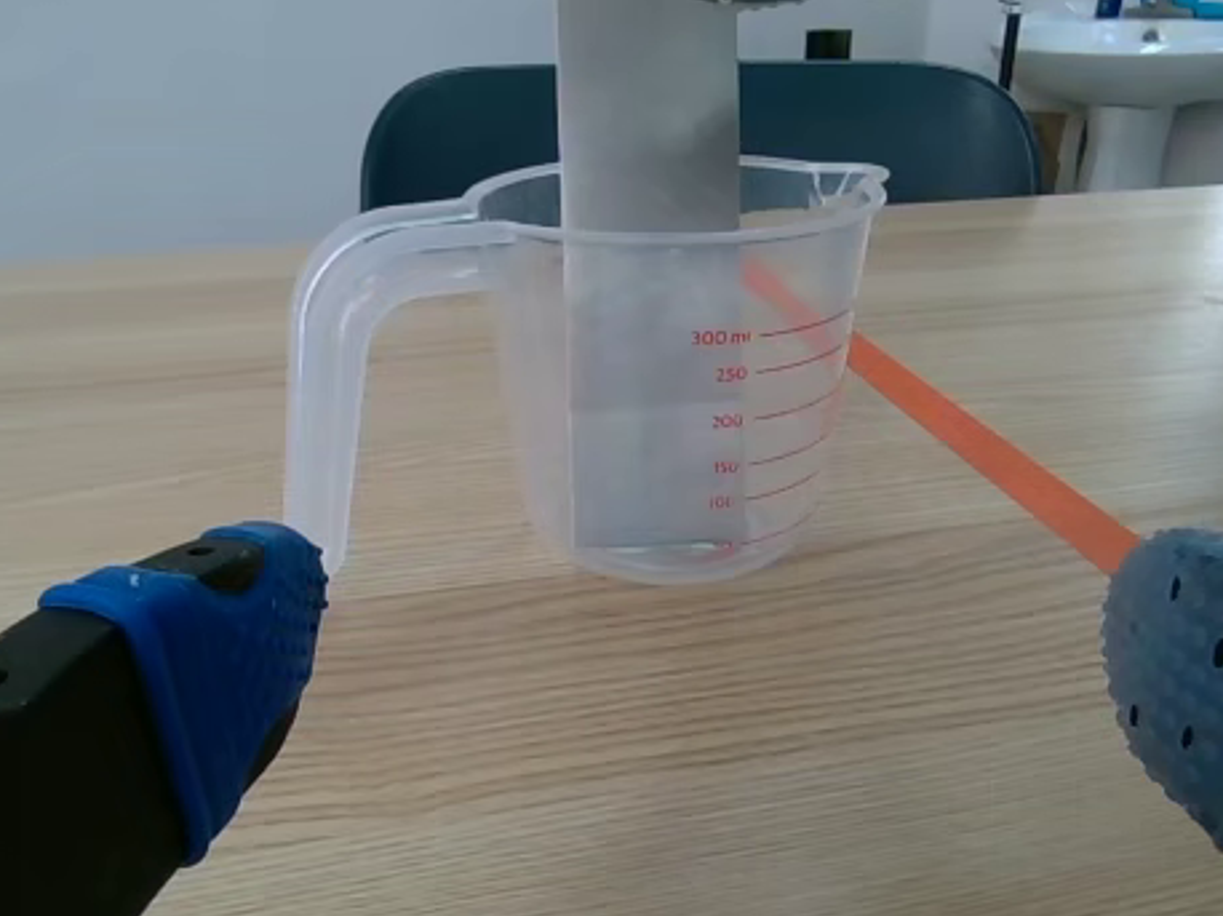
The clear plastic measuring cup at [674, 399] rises 8.5 cm from the work surface.
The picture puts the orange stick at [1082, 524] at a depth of 28.5 cm.
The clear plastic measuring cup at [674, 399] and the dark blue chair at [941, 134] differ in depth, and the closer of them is the clear plastic measuring cup.
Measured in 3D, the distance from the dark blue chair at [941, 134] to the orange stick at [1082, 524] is 52.6 cm.
